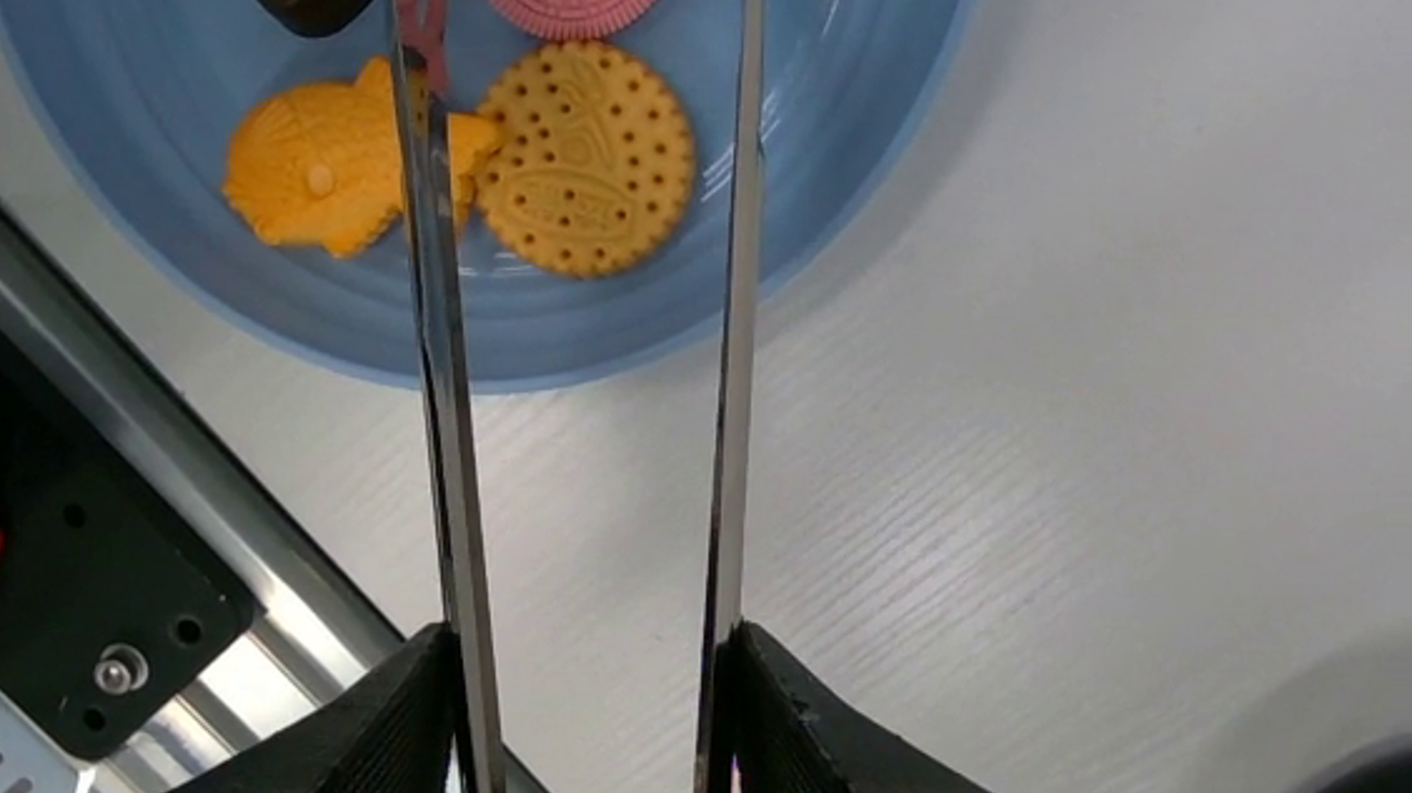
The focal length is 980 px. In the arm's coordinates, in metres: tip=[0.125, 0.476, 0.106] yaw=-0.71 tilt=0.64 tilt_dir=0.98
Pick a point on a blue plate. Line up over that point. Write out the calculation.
Blue plate: at (136, 36)
Going straight down, the gripper lands at: (626, 495)
Offset right in the picture ~ -0.106 m
Offset up in the picture ~ 0.102 m
Picture right, in the arm's axes = (cos(yaw), sin(yaw)) = (cos(-0.71), sin(-0.71)) = (0.758, -0.652)
Picture up, in the arm's axes = (-sin(yaw), cos(yaw)) = (0.652, 0.758)
Move = offset right * picture right + offset up * picture up = -0.106 * (0.758, -0.652) + 0.102 * (0.652, 0.758) = (-0.014, 0.146) m
Target = tip + move = (0.125, 0.476) + (-0.014, 0.146) = (0.111, 0.622) m
Distance to move = sqrt((-0.014)**2 + 0.146**2) = 0.147 m
Lined up to begin with (within 0.02 m)? 0.147 >= 0.02, so no
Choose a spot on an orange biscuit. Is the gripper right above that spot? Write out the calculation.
Orange biscuit: at (587, 191)
Going straight down, the gripper lands at: (626, 495)
Offset right in the picture ~ -0.008 m
Offset up in the picture ~ 0.069 m
Picture right, in the arm's axes = (cos(yaw), sin(yaw)) = (cos(-0.71), sin(-0.71)) = (0.758, -0.652)
Picture up, in the arm's axes = (-sin(yaw), cos(yaw)) = (0.652, 0.758)
Move = offset right * picture right + offset up * picture up = -0.008 * (0.758, -0.652) + 0.069 * (0.652, 0.758) = (0.039, 0.058) m
Target = tip + move = (0.125, 0.476) + (0.039, 0.058) = (0.164, 0.534) m
Distance to move = sqrt(0.039**2 + 0.058**2) = 0.070 m
Lined up (within 0.02 m)? 0.070 >= 0.02, so no
